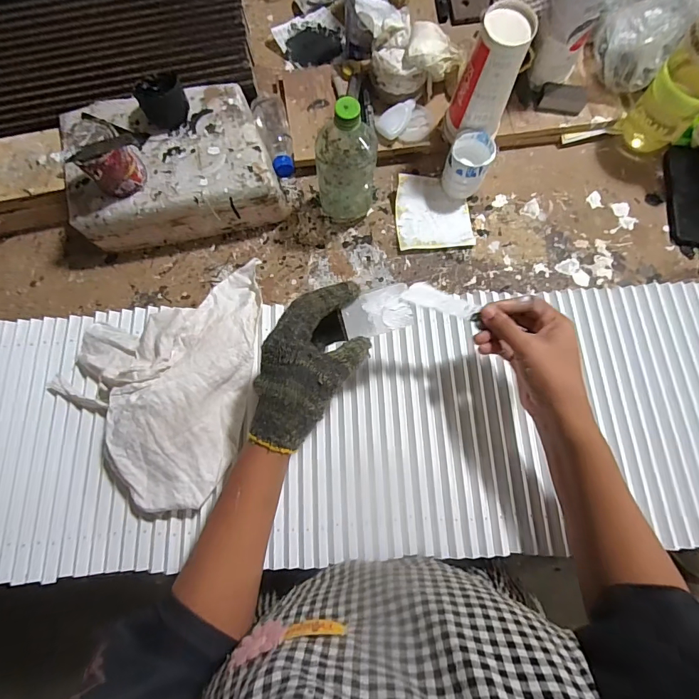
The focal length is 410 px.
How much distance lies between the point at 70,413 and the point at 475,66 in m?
0.631

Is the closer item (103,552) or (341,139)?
(103,552)

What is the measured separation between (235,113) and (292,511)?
520 mm

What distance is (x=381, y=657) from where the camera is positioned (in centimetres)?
24.7

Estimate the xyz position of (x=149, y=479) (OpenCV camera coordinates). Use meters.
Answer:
(-0.203, 0.132, 0.419)

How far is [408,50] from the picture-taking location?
1.878 ft

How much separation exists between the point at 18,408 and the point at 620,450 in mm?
661

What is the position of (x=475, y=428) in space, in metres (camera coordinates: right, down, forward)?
(0.141, 0.088, 0.462)

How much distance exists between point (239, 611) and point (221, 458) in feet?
0.480

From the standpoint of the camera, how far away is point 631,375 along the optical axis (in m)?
0.477

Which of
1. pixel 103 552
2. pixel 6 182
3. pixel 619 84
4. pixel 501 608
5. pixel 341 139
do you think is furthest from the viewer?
pixel 619 84

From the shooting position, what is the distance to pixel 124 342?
477 mm

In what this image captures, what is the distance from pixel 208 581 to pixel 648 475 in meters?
0.451

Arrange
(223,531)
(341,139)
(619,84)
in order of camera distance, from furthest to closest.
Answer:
(619,84)
(341,139)
(223,531)

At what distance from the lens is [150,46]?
60.5 cm

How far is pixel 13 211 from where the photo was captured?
0.570 m

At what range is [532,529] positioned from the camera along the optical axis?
430 millimetres

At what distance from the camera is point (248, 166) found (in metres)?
0.554

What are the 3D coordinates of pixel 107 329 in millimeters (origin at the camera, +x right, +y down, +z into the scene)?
(-283, -24, 485)

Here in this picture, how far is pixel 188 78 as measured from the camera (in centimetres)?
59.7

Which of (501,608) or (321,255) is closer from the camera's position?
(501,608)

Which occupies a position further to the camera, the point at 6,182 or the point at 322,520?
the point at 6,182

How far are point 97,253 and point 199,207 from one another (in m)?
0.188
